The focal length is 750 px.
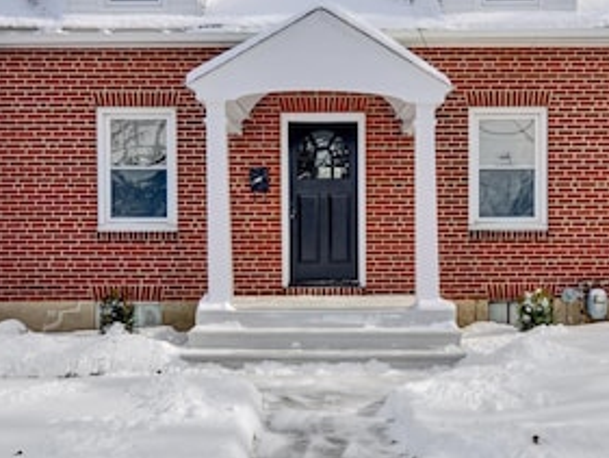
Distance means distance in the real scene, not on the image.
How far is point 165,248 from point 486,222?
422 centimetres

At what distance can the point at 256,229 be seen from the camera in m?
10.0

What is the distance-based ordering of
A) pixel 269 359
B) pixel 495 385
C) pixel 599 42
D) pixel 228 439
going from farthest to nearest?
pixel 599 42 > pixel 269 359 > pixel 495 385 > pixel 228 439

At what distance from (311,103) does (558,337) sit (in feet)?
14.1

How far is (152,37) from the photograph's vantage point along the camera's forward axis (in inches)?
381

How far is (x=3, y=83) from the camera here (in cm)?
987

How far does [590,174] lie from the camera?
9635mm

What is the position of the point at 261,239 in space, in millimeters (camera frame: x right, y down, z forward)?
(-569, 144, 10039)

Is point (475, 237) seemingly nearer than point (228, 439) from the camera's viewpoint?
No

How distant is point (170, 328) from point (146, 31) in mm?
3778

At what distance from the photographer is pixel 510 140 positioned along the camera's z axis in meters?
9.81

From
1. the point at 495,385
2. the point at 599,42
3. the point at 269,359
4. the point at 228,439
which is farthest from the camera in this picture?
the point at 599,42

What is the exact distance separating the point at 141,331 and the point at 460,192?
14.6 feet

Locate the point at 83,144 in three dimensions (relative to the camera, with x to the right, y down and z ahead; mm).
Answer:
(-2858, -1098, 9886)

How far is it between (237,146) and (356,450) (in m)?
5.69

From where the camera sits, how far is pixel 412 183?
991cm

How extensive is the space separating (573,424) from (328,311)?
4.10 metres

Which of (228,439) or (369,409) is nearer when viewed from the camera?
(228,439)

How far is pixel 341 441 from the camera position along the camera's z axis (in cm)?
528

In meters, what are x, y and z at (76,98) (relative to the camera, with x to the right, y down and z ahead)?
(-2.94, -1.69, 9.88)

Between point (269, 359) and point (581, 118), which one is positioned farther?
point (581, 118)

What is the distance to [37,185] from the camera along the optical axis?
32.6 feet

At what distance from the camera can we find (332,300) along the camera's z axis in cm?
933
